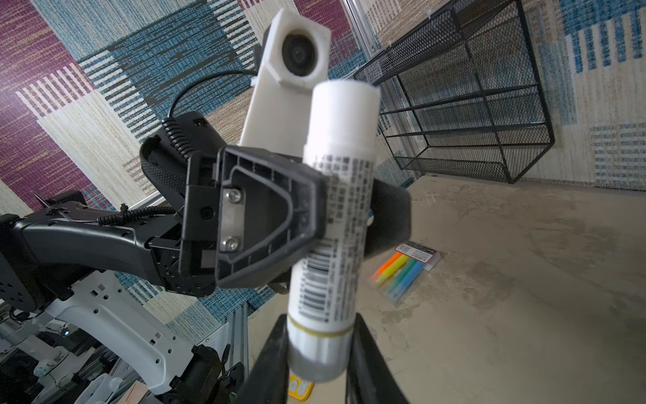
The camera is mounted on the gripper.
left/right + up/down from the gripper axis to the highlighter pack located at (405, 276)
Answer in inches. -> Right by 7.0 inches and down by 9.8 inches.
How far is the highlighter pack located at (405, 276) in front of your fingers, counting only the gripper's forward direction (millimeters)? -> 280 millimeters.
